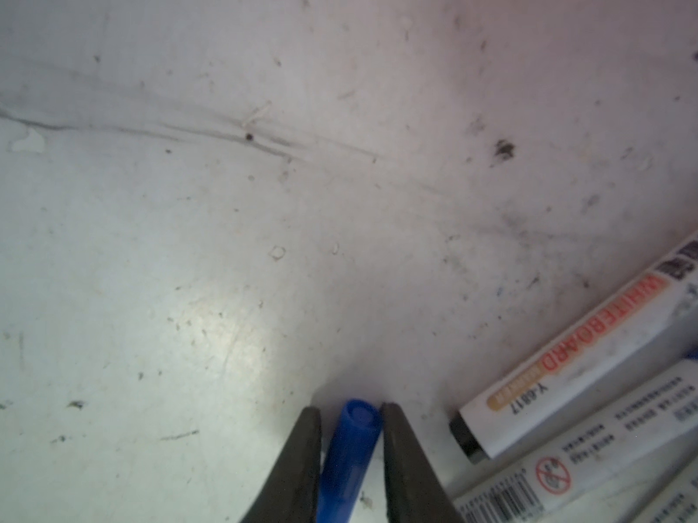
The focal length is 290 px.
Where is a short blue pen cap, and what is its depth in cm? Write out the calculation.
Pixel: (350, 447)
Endpoints: (325, 456), (366, 471)
Size in pixels = √((366 - 325)² + (471 - 456)²) = 44 px
Physical size ≈ 1.3 cm
Depth = focal length × physical size / size in pixels = 290 × 1.3 / 44 = 8.6 cm
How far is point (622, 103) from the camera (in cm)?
8.4
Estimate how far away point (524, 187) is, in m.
0.087
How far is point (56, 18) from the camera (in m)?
0.079
